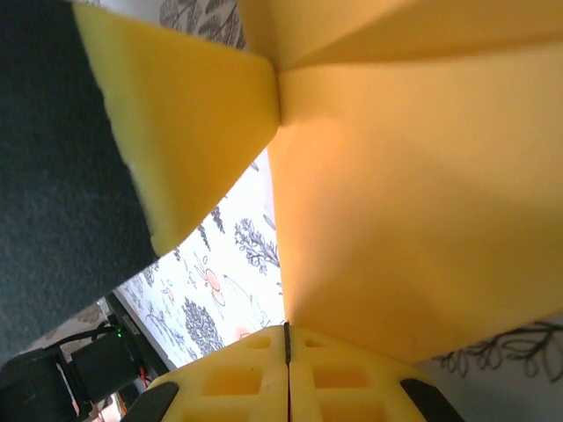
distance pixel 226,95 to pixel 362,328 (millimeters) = 57
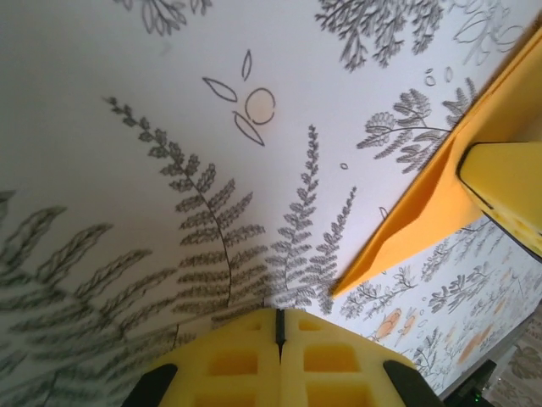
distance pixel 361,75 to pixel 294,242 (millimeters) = 46
